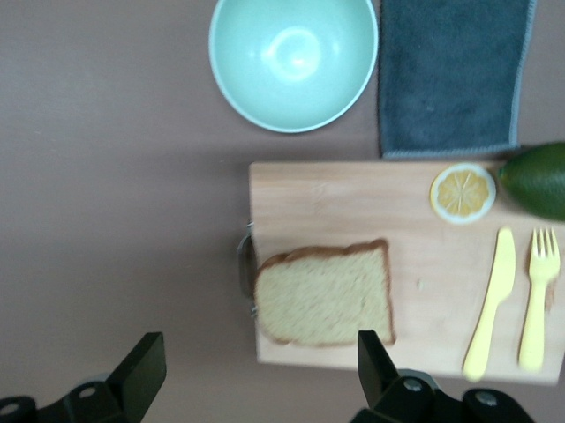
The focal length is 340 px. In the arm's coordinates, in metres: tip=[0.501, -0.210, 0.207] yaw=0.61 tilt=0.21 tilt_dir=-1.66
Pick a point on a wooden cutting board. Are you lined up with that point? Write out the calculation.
Wooden cutting board: pixel (305, 203)
Spot straight below the gripper: (298, 218)
Gap right in the picture: about 0.006 m
Gap up in the picture: about 0.016 m
Picture right, in the arm's axes = (cos(yaw), sin(yaw)) = (cos(0.61), sin(0.61)) = (0.820, 0.573)
Picture up, in the arm's axes = (-sin(yaw), cos(yaw)) = (-0.573, 0.820)
Move = gap right * picture right + gap up * picture up = 0.006 * (0.820, 0.573) + 0.016 * (-0.573, 0.820) = (-0.004, 0.017) m
Goal = tip + move = (0.501, -0.210) + (-0.004, 0.017) = (0.497, -0.193) m
Distance to move = sqrt((-0.004)^2 + 0.017^2) = 0.017 m
Lined up (within 0.02 m)? 0.017 < 0.02, so yes
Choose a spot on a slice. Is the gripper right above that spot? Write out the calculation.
Slice: pixel (319, 294)
Spot straight below the gripper: (298, 218)
Gap right in the picture: about 0.023 m
Gap up in the picture: about -0.077 m
Picture right, in the arm's axes = (cos(yaw), sin(yaw)) = (cos(0.61), sin(0.61)) = (0.820, 0.573)
Picture up, in the arm's axes = (-sin(yaw), cos(yaw)) = (-0.573, 0.820)
Move = gap right * picture right + gap up * picture up = 0.023 * (0.820, 0.573) + (-0.077) * (-0.573, 0.820) = (0.063, -0.050) m
Goal = tip + move = (0.501, -0.210) + (0.063, -0.050) = (0.564, -0.260) m
Distance to move = sqrt(0.063^2 + (-0.050)^2) = 0.080 m
Lined up (within 0.02 m)? 0.080 >= 0.02, so no
